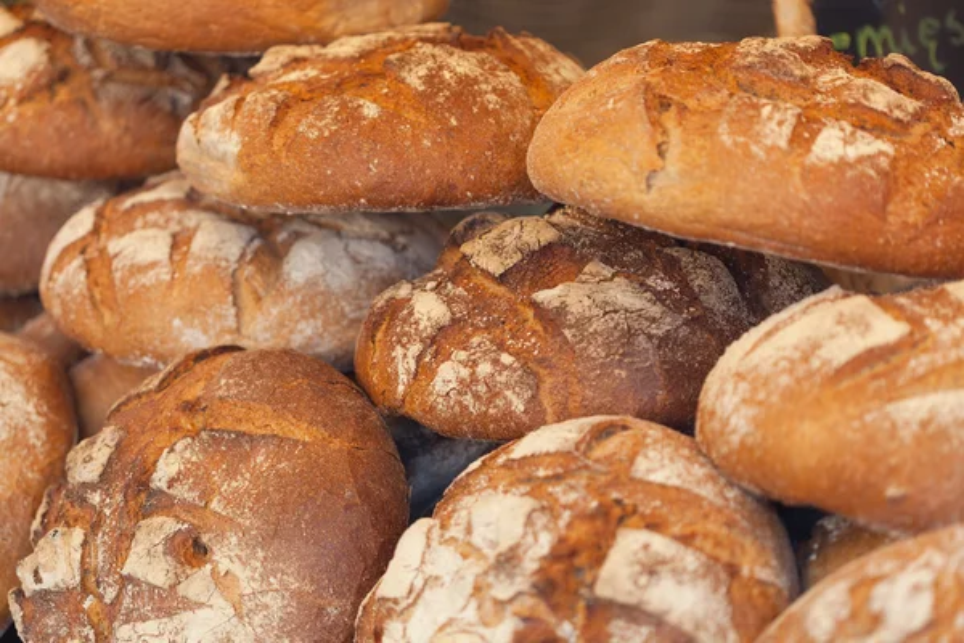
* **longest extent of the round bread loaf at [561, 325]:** 260 mm.
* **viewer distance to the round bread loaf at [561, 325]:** 822 mm.
